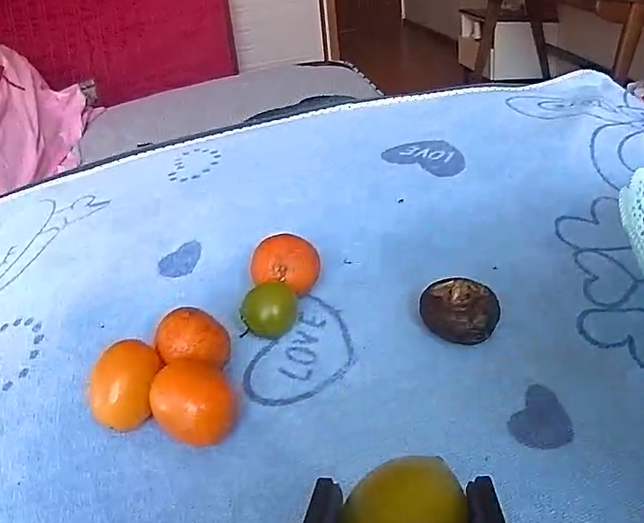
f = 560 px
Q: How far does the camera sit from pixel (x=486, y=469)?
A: 22 centimetres.
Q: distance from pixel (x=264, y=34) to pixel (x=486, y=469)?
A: 337 centimetres.
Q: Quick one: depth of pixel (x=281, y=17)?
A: 320 centimetres.
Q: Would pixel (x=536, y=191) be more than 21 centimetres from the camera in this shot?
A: Yes.
